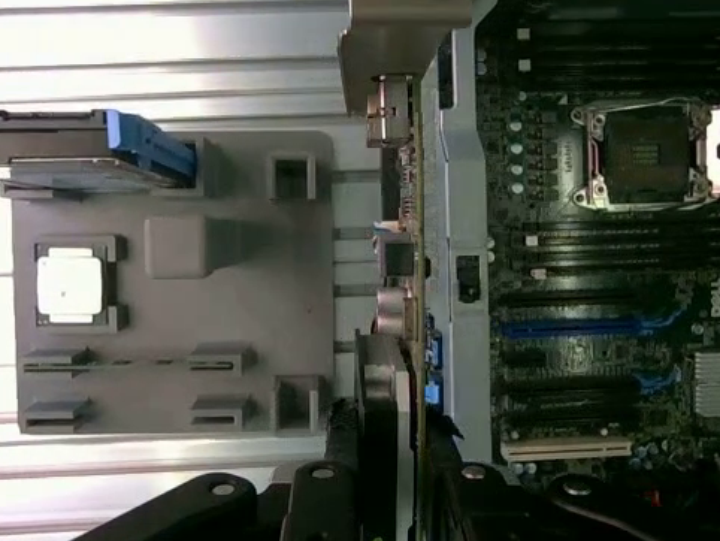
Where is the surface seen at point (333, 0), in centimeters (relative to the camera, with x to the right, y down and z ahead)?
(-1.8, -18.8, 40.2)

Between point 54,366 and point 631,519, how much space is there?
1.223 ft

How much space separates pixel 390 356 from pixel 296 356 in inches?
10.72

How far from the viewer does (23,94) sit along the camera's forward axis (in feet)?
1.32

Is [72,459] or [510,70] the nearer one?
[510,70]

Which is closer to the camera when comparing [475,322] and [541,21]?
[475,322]

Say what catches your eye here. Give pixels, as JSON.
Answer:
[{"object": "gpu", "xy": [398, 259]}]

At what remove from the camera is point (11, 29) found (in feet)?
1.31

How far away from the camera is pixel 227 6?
40.1 centimetres

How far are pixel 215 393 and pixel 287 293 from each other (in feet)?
0.28

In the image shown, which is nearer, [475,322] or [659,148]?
[475,322]

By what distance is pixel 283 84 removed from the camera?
1.331ft

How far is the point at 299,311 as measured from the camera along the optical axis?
41.0cm

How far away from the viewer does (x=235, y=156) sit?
15.85 inches

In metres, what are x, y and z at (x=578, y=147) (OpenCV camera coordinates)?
(0.148, -0.083, 0.393)

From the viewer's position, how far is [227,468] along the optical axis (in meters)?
0.42

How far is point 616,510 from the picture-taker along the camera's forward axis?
0.09 metres

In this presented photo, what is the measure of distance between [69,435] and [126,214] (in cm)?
16.2
